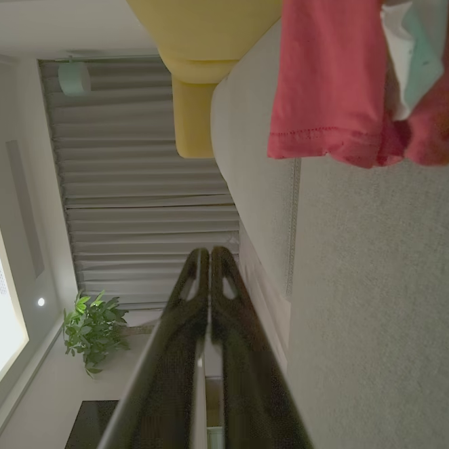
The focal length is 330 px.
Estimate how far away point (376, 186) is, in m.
0.207
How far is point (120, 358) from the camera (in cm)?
347.2
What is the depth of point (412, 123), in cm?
13.6
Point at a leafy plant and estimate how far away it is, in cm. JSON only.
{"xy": [93, 325], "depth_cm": 327.4}
